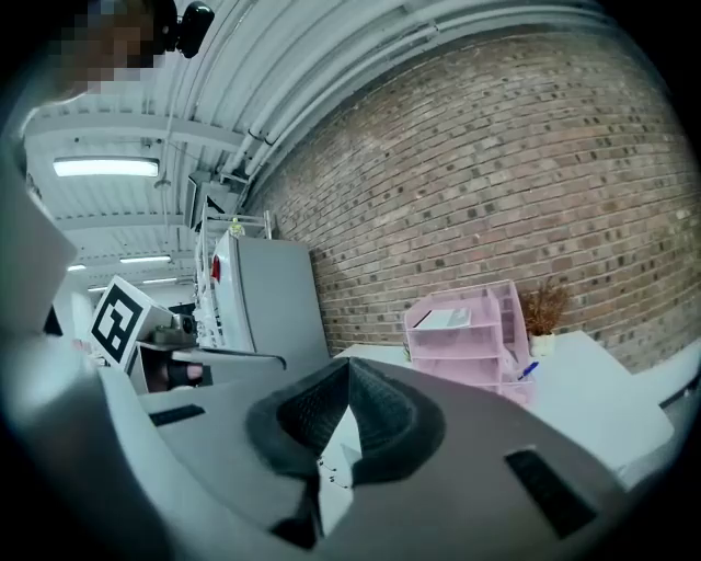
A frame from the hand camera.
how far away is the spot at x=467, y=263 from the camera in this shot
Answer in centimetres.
Depth: 61.7 cm.
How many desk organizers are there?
There is one desk organizer.
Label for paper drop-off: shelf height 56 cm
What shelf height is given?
56 cm
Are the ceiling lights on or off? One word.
On
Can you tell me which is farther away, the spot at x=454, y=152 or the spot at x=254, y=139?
The spot at x=254, y=139 is further away.
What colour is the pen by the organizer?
The pen is blue.
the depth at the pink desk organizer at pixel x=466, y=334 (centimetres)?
Close to 32.8 cm.
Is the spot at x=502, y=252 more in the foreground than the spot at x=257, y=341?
yes
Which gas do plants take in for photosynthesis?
Carbon dioxide
